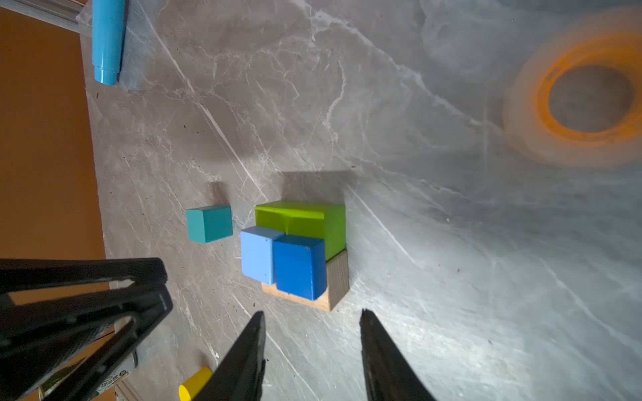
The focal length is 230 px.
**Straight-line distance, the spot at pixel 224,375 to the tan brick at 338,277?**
9.7 cm

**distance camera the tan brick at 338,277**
15.1 cm

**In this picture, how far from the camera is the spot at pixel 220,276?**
25.3 cm

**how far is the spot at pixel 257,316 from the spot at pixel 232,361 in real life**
2.1 cm

